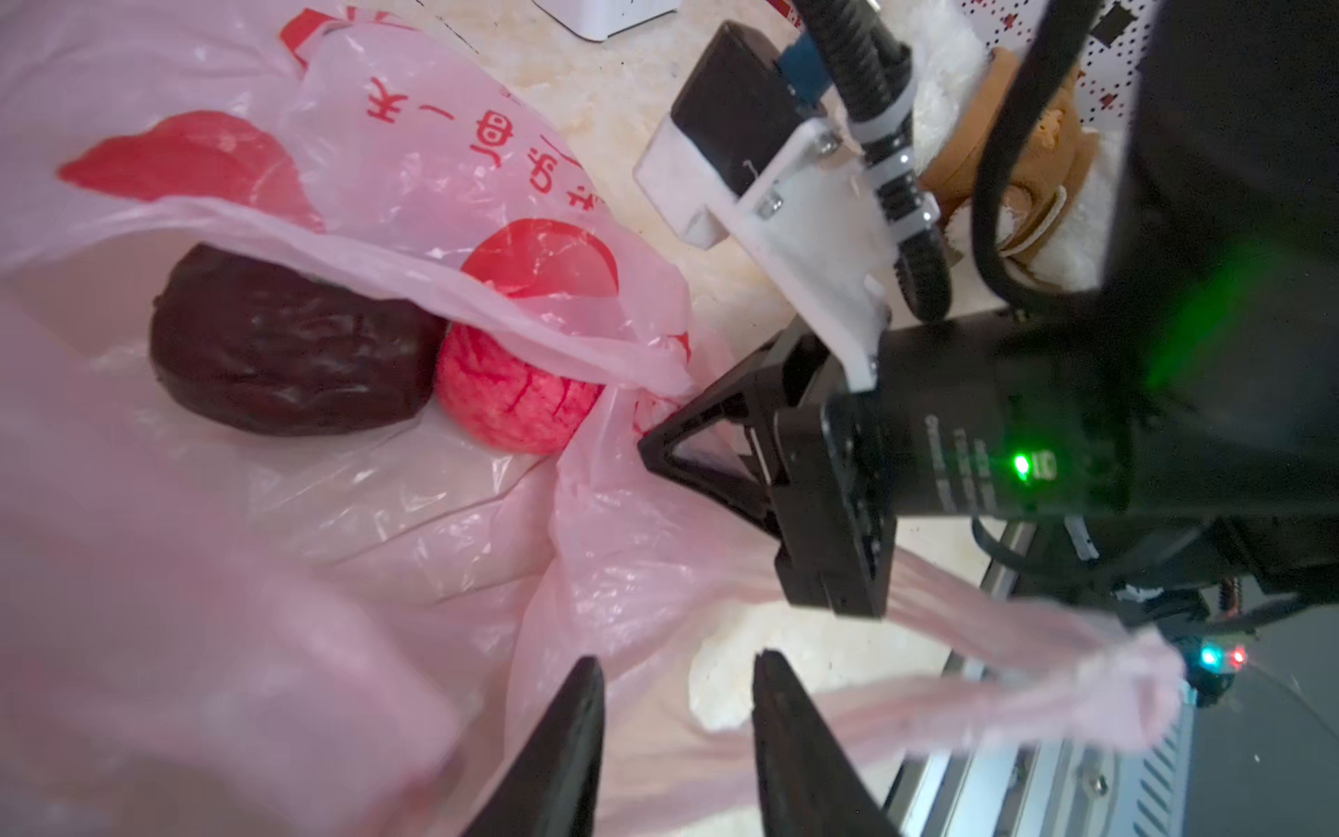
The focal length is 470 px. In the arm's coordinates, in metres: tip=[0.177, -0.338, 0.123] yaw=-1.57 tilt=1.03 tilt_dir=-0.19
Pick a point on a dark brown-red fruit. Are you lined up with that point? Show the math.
Dark brown-red fruit: pixel (289, 356)
Where the gripper would land, going straight down: (593, 693)
Error right in the picture ~ -0.111 m
Error up in the picture ~ 0.083 m
Picture right, in the arm's axes = (cos(yaw), sin(yaw)) = (cos(-1.57), sin(-1.57)) = (0.001, -1.000)
Picture up, in the arm's axes = (-sin(yaw), cos(yaw)) = (1.000, 0.001)
Move = error right * picture right + error up * picture up = -0.111 * (0.001, -1.000) + 0.083 * (1.000, 0.001) = (0.083, 0.111) m
New position = tip + move = (0.177, -0.338) + (0.083, 0.111) = (0.260, -0.227) m
Distance to move = sqrt(0.083**2 + 0.111**2) = 0.139 m
Lined up (within 0.02 m)? 0.139 >= 0.02, so no
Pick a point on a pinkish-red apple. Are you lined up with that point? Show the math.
Pinkish-red apple: pixel (514, 406)
Where the gripper would land, going straight down: (593, 693)
Error right in the picture ~ -0.044 m
Error up in the picture ~ 0.085 m
Picture right, in the arm's axes = (cos(yaw), sin(yaw)) = (cos(-1.57), sin(-1.57)) = (0.001, -1.000)
Picture up, in the arm's axes = (-sin(yaw), cos(yaw)) = (1.000, 0.001)
Move = error right * picture right + error up * picture up = -0.044 * (0.001, -1.000) + 0.085 * (1.000, 0.001) = (0.085, 0.044) m
New position = tip + move = (0.177, -0.338) + (0.085, 0.044) = (0.262, -0.294) m
Distance to move = sqrt(0.085**2 + 0.044**2) = 0.096 m
Lined up (within 0.02 m)? 0.096 >= 0.02, so no
